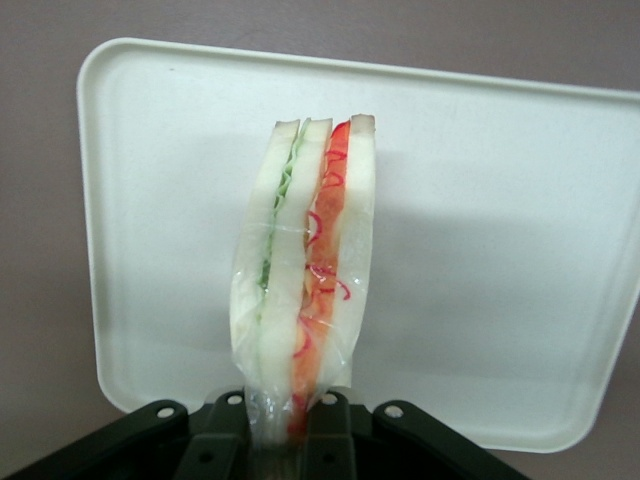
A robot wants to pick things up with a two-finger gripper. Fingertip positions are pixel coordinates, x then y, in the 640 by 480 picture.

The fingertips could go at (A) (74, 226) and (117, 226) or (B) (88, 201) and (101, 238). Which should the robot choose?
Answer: A

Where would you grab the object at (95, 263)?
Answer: [[78, 250], [117, 252]]

